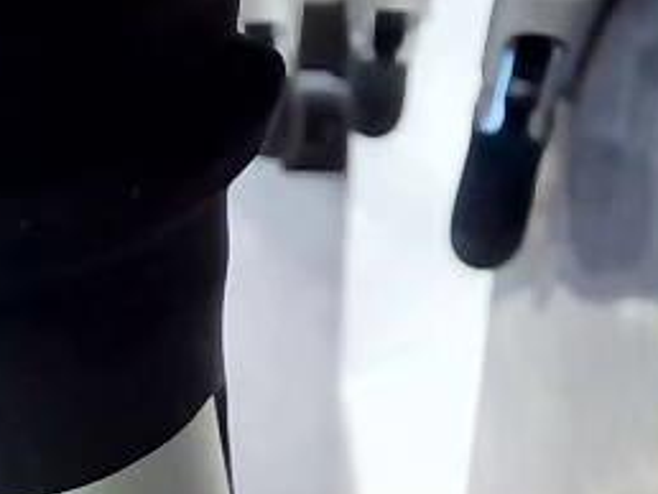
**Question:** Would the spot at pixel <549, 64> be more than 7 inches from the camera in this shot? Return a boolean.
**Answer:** False

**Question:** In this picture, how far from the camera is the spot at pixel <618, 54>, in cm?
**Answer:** 10.3

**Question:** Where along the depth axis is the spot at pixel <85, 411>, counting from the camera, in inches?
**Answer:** 2.5

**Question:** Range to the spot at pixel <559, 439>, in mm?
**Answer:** 126

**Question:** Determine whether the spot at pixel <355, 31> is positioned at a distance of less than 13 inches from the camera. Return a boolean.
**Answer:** True

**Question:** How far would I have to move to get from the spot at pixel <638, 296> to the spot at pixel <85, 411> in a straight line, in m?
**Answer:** 0.071

